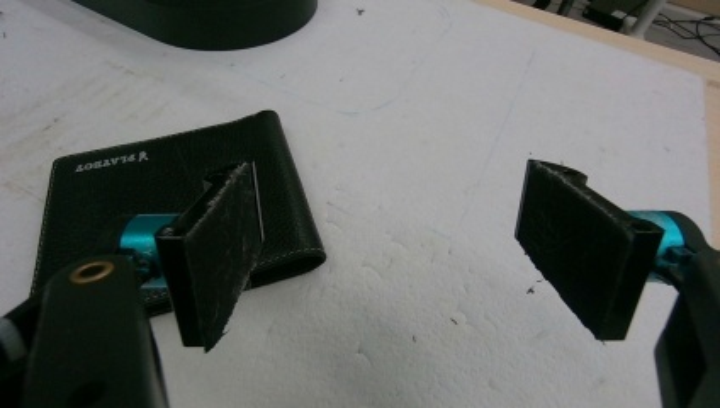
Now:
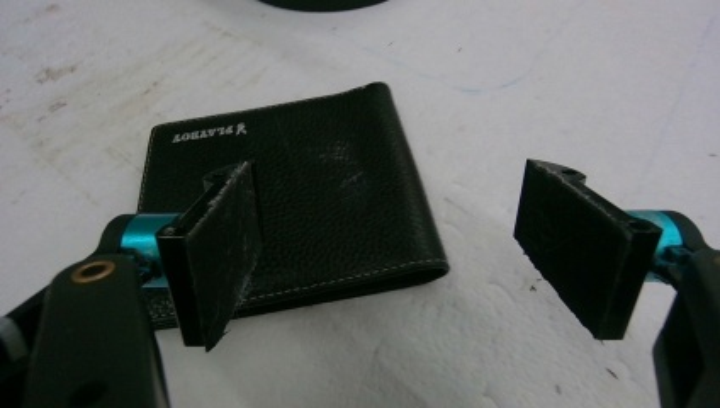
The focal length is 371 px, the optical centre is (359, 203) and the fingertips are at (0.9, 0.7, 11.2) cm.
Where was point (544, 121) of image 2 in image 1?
[408, 135]
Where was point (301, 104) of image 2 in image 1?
[198, 132]
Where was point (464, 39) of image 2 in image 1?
[346, 71]
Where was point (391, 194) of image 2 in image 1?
[275, 200]
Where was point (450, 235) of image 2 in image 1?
[331, 231]
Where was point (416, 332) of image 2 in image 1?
[303, 310]
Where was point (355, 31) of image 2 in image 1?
[251, 66]
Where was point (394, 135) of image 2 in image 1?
[279, 152]
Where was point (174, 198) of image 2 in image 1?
[78, 220]
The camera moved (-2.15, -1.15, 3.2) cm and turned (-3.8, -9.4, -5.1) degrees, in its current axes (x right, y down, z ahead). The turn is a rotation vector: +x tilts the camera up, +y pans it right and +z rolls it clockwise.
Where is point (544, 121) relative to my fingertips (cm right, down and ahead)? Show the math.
Match in image 1: (408, 135)
Lens distortion: small
Without the rotation = (408, 135) rotated by (3.8, 9.4, 5.1) degrees = (480, 114)
Parallax in x = 480 - 544 = -64 px
Pixels from centre = 480 - 359 = 121 px
Depth = (focal length * move right - pixels from centre * move ahead) / parallax = (371 * (-2.15) - 121 * 3.2) / (-64) = (-797.65 - 387.2) / (-64) = -1184.85 / (-64) = 18.5 cm
Right of the camera = (x - centre x) * depth / focal length = (544 - 359) * 18.5 / 371 = 9.2 cm
Down from the camera = (y - centre y) * depth / focal length = (121 - 203) * 18.5 / 371 = -4.1 cm
Offset = (right, down, depth) - fingertips = (9.2, -4.1, 18.5) - (0.9, 0.7, 11.2) = (8.3, -4.8, 7.3) cm
If I closed now, would that point be between the fingertips? no
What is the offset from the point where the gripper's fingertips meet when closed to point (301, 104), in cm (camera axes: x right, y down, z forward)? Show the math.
Match in image 1: (198, 132)
Lens distortion: small
Without the rotation = (198, 132) rotated by (3.8, 9.4, 5.1) degrees = (272, 100)
Parallax in x = 272 - 301 = -29 px
Pixels from centre = 272 - 359 = -87 px
Depth = (focal length * move right - pixels from centre * move ahead) / parallax = (371 * (-2.15) - (-87) * 3.2) / (-29) = (-797.65 - (-278.4)) / (-29) = -519.25 / (-29) = 17.9 cm
Right of the camera = (x - centre x) * depth / focal length = (301 - 359) * 17.9 / 371 = -2.8 cm
Down from the camera = (y - centre y) * depth / focal length = (104 - 203) * 17.9 / 371 = -4.8 cm
Offset = (right, down, depth) - fingertips = (-2.8, -4.8, 17.9) - (0.9, 0.7, 11.2) = (-3.7, -5.5, 6.7) cm
If I closed now, would that point be between the fingertips? no
